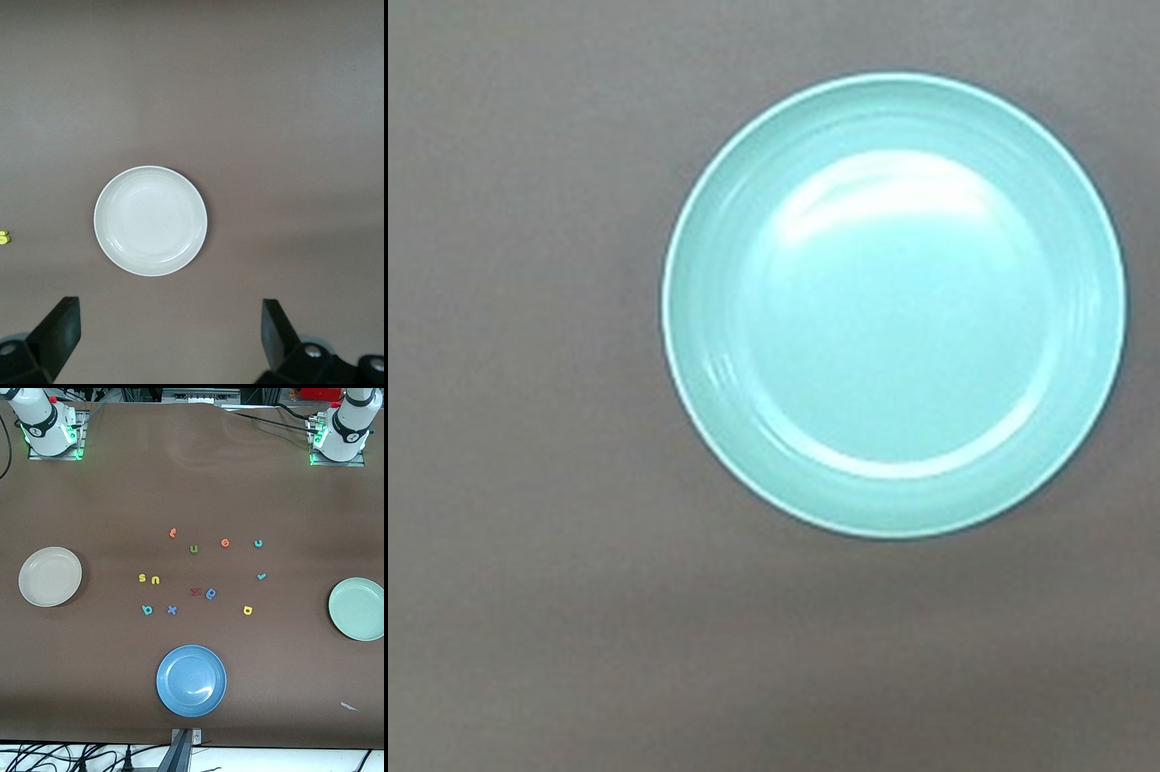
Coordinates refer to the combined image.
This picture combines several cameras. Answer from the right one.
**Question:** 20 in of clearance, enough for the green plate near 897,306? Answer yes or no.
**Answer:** yes

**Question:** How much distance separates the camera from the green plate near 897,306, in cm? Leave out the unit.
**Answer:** 56.8

